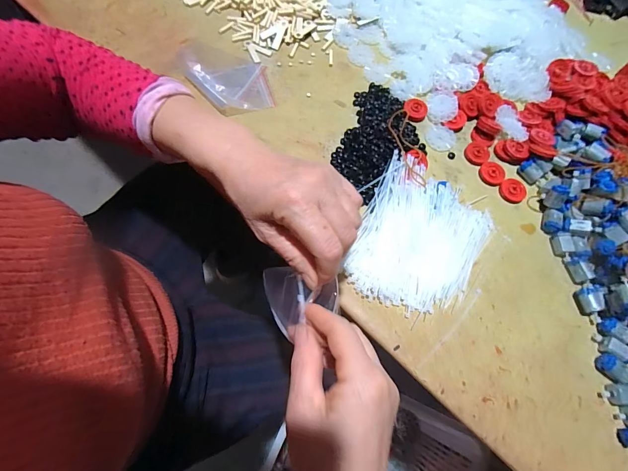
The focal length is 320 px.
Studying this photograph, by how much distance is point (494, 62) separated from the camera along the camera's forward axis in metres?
0.476

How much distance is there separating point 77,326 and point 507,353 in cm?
40.4

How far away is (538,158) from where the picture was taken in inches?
16.35

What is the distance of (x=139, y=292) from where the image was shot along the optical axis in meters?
0.377

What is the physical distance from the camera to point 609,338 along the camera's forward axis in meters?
0.343

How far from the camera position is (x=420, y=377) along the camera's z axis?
321mm

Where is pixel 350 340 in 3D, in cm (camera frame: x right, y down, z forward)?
(2.4, 6.9, 21.0)

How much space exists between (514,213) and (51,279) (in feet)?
1.602

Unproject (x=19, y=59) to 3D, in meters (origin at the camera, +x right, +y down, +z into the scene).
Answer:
(-0.232, -0.138, 0.251)

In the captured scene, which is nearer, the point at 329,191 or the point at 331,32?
the point at 329,191

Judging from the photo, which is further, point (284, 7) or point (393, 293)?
point (284, 7)

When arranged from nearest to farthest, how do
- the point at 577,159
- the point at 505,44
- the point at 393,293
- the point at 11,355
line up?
the point at 11,355 → the point at 393,293 → the point at 577,159 → the point at 505,44

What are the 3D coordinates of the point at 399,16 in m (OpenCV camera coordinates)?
(0.132, -0.337, 0.491)

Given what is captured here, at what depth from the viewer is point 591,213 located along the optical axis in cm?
38.5

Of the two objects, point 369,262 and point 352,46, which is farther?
point 352,46

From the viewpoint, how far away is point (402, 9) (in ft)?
1.621

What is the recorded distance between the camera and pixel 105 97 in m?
0.288

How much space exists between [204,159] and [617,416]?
466 mm

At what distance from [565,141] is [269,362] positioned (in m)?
0.522

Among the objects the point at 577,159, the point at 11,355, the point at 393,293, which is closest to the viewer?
the point at 11,355

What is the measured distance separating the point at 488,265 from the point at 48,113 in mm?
483

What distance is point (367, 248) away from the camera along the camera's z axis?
1.190ft

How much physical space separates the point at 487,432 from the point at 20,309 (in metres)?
0.399
